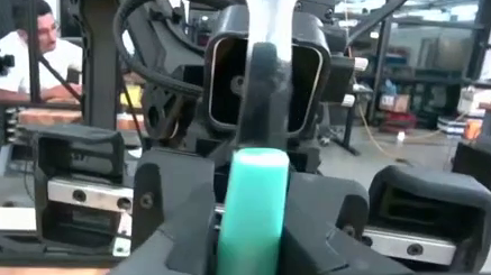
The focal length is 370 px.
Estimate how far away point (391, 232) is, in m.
0.146
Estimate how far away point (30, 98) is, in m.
1.611
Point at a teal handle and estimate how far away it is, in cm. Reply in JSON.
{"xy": [252, 220], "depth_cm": 7.7}
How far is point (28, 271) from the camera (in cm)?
51.5
